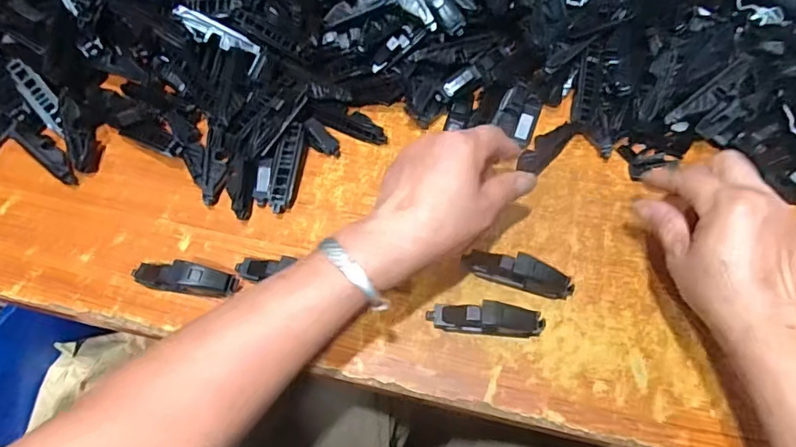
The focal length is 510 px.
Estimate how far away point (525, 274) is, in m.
0.370
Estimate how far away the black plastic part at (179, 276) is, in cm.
38.2
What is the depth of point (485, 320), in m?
0.354
